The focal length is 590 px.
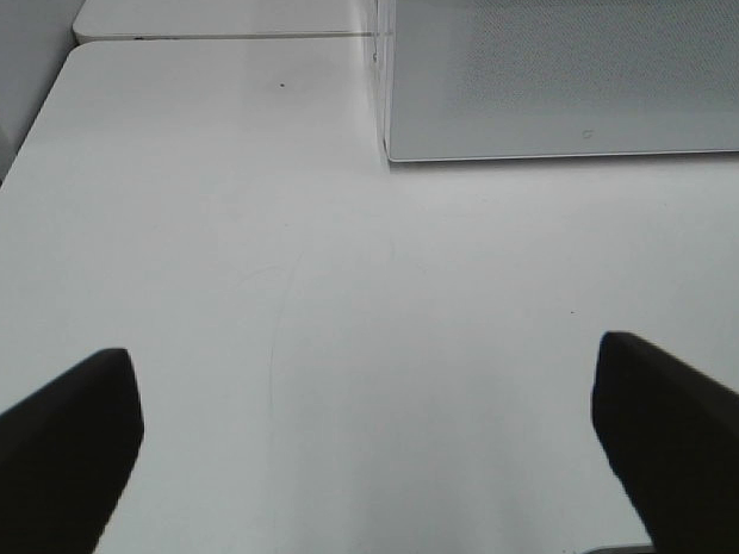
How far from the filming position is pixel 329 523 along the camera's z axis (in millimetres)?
359

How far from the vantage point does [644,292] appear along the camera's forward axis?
46.7cm

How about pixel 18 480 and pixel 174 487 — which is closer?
pixel 18 480

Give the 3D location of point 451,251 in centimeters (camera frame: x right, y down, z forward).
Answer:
(6.8, -2.1, 49.2)

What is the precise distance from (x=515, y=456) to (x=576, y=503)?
0.04 m

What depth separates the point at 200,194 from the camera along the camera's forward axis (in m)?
0.53

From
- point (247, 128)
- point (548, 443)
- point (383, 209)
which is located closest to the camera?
point (548, 443)

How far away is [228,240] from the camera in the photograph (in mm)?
499

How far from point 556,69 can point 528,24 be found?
5.0 cm

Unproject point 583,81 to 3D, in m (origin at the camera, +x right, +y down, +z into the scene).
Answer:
(0.176, -0.161, 0.483)

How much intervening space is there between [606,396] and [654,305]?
383 mm

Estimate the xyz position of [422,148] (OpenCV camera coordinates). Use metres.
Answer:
(0.048, -0.116, 0.526)

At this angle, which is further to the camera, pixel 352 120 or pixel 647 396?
pixel 352 120

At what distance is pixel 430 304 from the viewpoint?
459mm

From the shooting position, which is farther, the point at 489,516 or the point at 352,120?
the point at 352,120

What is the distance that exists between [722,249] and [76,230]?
54.5 centimetres

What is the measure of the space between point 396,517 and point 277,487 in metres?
0.07

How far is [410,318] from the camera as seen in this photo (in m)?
0.45

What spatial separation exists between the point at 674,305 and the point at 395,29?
30.1cm

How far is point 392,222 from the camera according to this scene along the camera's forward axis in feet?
1.68

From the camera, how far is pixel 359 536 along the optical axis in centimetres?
35.5

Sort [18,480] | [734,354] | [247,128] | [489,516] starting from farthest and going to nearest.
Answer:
[247,128], [734,354], [489,516], [18,480]

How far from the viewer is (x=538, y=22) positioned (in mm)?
439
